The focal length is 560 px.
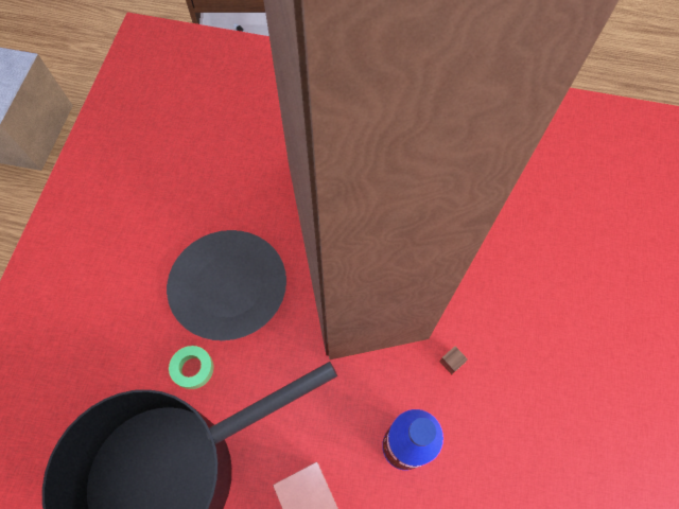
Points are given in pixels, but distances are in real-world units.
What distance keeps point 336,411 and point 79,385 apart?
37.3 cm

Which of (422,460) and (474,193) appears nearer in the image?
(474,193)

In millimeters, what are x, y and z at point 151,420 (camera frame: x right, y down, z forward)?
(-264, 234, 806)

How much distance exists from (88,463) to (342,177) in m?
0.62

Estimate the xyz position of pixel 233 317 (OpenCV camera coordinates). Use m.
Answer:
(-0.160, 0.096, 0.865)

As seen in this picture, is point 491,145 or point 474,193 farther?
point 474,193

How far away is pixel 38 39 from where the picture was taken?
2.21 metres

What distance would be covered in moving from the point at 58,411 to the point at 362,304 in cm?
48.9

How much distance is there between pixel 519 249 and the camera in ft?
3.00

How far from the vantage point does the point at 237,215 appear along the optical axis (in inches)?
37.01

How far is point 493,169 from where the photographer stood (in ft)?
1.31

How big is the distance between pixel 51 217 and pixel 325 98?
79.1cm

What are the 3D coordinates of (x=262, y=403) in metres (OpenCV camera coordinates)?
(-0.093, 0.182, 0.694)

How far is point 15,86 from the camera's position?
5.885 ft

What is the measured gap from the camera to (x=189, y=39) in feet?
3.58

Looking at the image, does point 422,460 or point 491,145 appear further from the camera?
point 422,460

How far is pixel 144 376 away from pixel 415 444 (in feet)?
1.38

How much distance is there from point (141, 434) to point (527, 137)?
26.51 inches

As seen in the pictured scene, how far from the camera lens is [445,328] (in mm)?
862

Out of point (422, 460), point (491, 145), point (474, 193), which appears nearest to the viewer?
point (491, 145)

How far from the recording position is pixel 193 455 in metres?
0.79

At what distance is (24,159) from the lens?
1925mm

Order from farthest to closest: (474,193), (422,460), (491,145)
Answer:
(422,460) → (474,193) → (491,145)
